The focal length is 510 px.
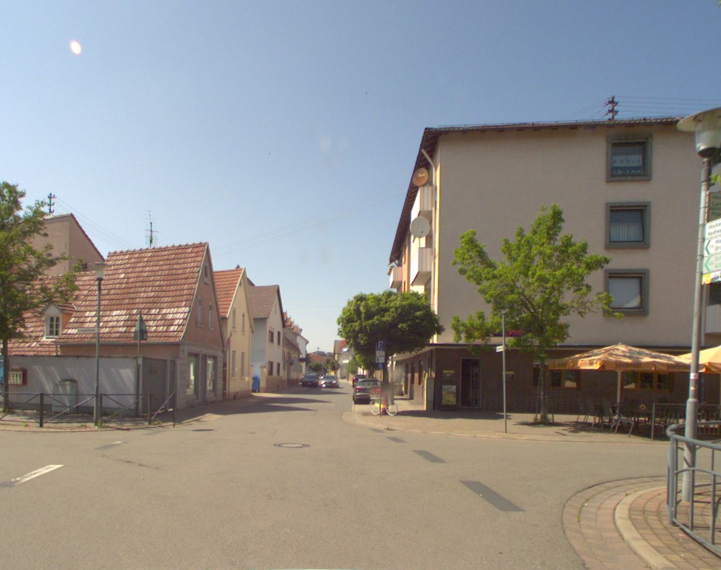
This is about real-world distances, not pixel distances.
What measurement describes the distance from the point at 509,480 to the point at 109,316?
65.8ft

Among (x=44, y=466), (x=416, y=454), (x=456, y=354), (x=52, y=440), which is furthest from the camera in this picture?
(x=456, y=354)

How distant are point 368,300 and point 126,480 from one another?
1561 cm

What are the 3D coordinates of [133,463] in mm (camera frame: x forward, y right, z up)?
(7600, -3708, -2827)

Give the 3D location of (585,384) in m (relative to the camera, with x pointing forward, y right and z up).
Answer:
(23.07, 9.46, -4.31)

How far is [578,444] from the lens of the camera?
13106 mm

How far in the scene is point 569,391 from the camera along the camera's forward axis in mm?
23008

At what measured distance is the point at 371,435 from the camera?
13.3m

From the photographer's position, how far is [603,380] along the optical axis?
23080 millimetres

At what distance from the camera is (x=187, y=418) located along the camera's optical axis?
1691 cm

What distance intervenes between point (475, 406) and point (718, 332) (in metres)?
10.00

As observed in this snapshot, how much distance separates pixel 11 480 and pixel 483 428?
13.4m

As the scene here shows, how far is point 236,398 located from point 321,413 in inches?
385

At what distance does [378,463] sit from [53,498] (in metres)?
4.93

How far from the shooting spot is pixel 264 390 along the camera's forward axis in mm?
38472

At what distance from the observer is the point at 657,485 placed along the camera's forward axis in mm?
7753

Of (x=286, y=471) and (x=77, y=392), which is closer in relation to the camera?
(x=286, y=471)

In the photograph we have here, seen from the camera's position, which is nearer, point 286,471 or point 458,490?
point 458,490

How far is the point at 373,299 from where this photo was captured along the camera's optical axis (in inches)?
831

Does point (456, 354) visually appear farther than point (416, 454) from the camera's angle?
Yes

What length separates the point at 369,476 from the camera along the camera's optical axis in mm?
7347

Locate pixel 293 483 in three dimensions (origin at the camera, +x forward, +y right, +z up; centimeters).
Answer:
(665, -91, -266)

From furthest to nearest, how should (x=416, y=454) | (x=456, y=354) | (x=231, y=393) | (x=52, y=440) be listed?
1. (x=231, y=393)
2. (x=456, y=354)
3. (x=52, y=440)
4. (x=416, y=454)
